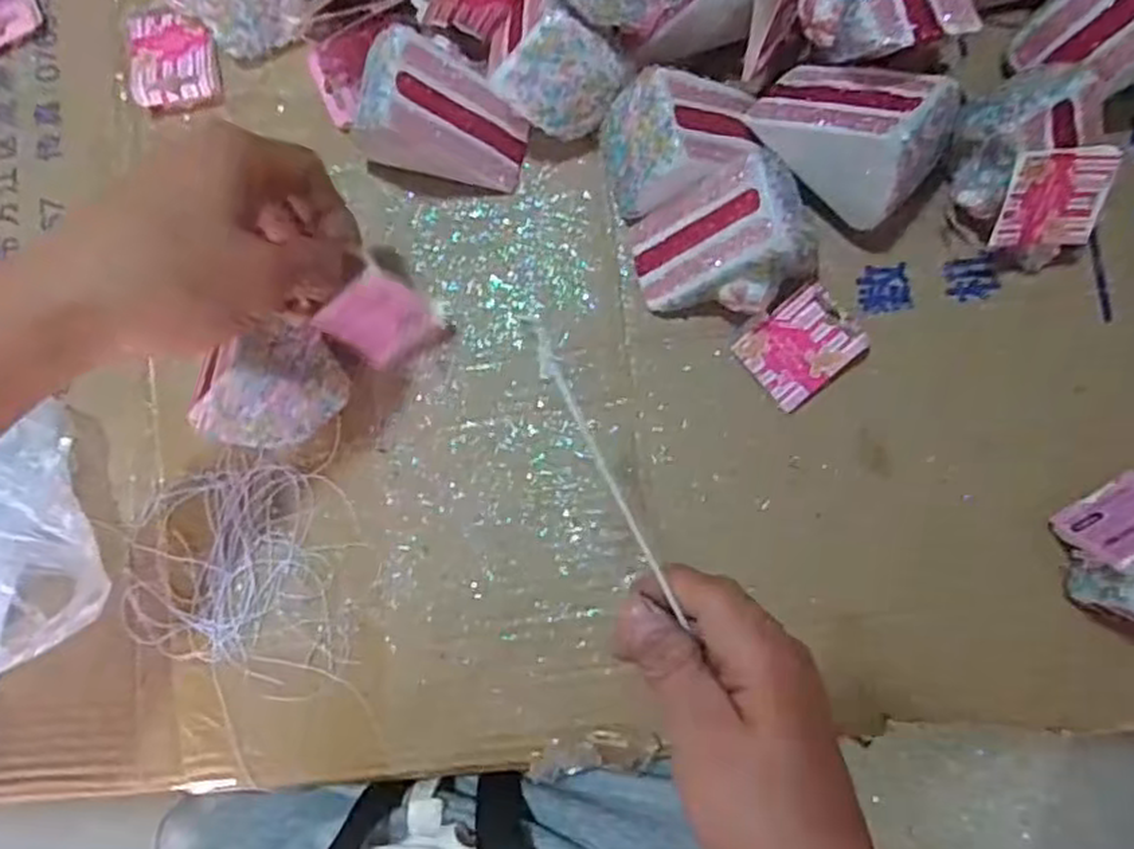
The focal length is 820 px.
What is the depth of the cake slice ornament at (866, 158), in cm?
40.4
